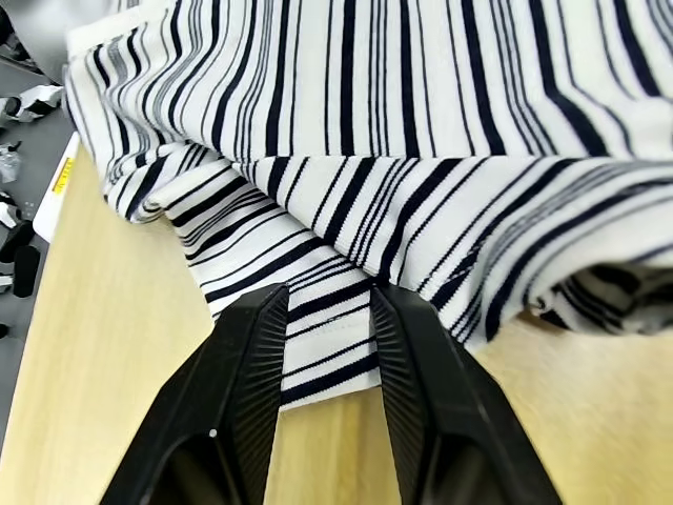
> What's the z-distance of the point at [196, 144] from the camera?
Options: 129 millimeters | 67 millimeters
129 millimeters
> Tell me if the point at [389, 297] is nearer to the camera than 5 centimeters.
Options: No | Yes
No
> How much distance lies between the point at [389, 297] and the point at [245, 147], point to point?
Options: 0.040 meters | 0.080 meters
0.080 meters
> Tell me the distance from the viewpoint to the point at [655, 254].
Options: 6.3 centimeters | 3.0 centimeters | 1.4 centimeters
6.3 centimeters
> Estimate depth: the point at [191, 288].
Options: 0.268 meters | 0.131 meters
0.131 meters
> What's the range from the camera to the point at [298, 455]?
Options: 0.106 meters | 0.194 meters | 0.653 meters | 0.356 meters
0.106 meters
